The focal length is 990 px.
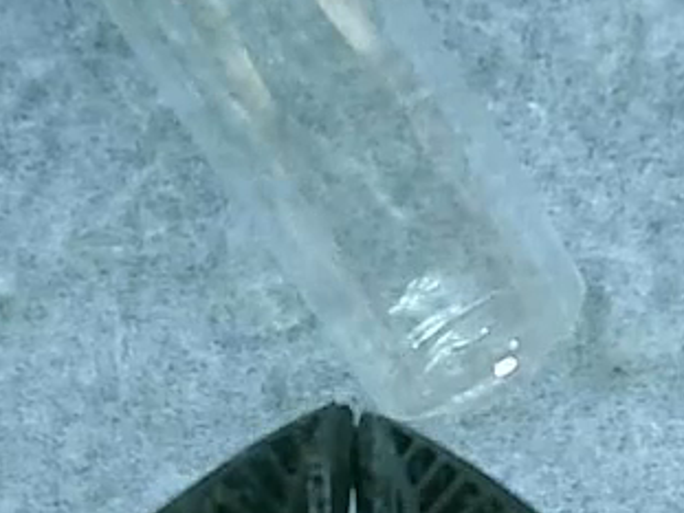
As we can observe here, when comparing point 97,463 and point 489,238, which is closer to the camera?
point 489,238

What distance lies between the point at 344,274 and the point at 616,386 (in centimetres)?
5.8

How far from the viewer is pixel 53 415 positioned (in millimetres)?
206

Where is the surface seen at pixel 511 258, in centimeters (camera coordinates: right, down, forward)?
(3.2, 0.0, 18.6)

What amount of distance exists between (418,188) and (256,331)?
43 millimetres

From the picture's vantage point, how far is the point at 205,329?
0.197 meters

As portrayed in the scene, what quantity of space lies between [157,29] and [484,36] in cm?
5.8

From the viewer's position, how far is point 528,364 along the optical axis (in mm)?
193

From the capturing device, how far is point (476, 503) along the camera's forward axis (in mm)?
110

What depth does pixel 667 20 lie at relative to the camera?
170 millimetres

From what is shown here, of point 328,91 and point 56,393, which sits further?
point 56,393

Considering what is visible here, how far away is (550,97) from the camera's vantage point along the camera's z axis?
176 mm

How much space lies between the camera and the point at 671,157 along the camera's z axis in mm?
177

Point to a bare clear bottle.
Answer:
(326,119)

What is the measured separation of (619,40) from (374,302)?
0.219 ft

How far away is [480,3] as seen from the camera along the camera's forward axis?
17.3 cm

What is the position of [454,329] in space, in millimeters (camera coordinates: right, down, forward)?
(22, 14, 192)
